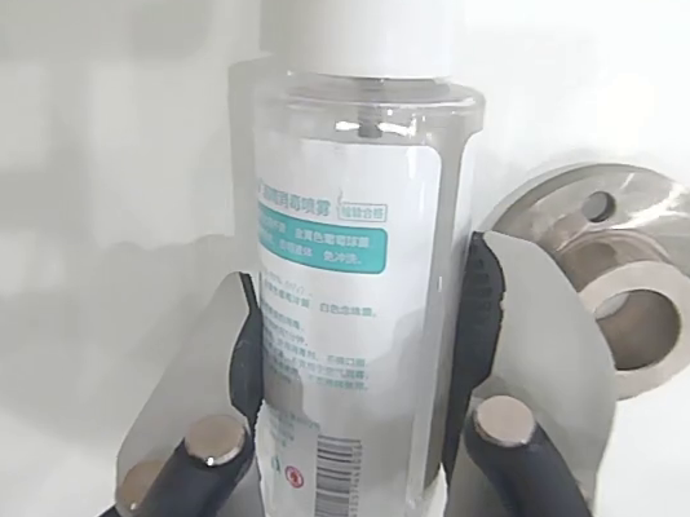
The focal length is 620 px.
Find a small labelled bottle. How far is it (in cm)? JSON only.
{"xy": [365, 129], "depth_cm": 8.7}
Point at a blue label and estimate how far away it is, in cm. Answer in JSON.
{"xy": [313, 243], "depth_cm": 9.6}
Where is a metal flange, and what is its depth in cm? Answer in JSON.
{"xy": [645, 253], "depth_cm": 12.2}
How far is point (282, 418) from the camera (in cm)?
11.2
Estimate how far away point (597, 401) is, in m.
0.093
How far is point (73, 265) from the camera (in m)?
0.144
